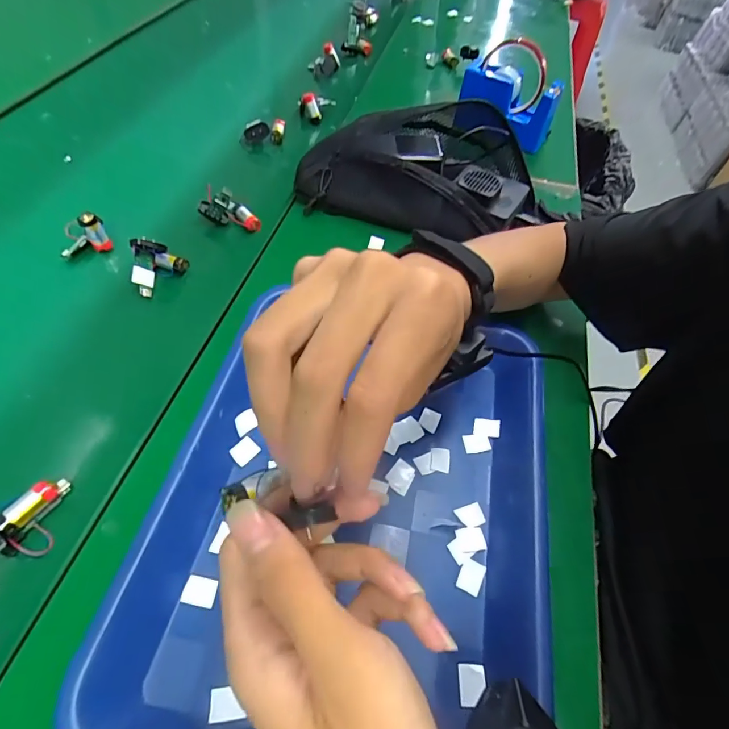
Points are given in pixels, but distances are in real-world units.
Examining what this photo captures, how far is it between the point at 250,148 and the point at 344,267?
0.506 meters

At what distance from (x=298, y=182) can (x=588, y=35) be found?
97.52 inches

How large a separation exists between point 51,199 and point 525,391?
542 millimetres

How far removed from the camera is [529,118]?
58.5 cm

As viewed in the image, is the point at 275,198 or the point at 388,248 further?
the point at 275,198

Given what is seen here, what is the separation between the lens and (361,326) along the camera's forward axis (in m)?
0.145

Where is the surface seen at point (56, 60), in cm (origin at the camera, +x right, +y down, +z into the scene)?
(-87.8, -86.9, 124.7)

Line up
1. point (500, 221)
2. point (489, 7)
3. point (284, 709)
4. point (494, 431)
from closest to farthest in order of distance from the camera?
1. point (284, 709)
2. point (494, 431)
3. point (500, 221)
4. point (489, 7)

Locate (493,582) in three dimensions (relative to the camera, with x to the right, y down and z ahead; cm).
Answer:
(8.8, 14.7, 29.0)

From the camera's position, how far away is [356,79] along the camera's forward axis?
80.0 centimetres

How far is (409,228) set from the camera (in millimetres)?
494

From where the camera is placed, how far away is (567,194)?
55.0 centimetres

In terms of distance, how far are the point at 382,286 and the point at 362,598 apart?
138 mm

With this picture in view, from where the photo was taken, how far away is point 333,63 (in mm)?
715

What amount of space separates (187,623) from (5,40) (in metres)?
1.612

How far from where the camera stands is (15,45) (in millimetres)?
1196

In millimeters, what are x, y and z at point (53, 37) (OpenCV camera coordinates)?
(-850, -895, 1192)

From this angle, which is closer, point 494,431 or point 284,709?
point 284,709

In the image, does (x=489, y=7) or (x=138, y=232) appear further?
(x=489, y=7)

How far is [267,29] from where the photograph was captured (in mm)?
904

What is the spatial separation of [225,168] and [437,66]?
45.3cm

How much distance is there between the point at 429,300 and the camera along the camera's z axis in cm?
14.9

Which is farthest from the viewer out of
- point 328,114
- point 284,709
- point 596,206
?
point 596,206
